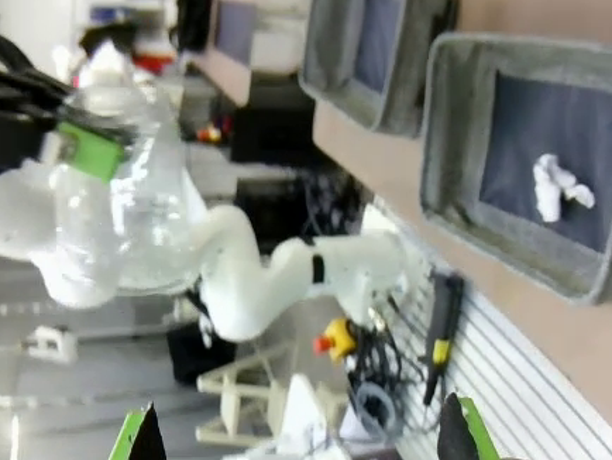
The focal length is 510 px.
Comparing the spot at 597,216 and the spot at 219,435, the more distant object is the spot at 219,435.
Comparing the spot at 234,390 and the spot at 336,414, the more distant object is the spot at 234,390.
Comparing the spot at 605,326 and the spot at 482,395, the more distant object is the spot at 482,395.
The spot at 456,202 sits 25 inches from the camera.
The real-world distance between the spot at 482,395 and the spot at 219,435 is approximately 78 inches.
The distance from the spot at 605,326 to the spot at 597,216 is 4 inches.
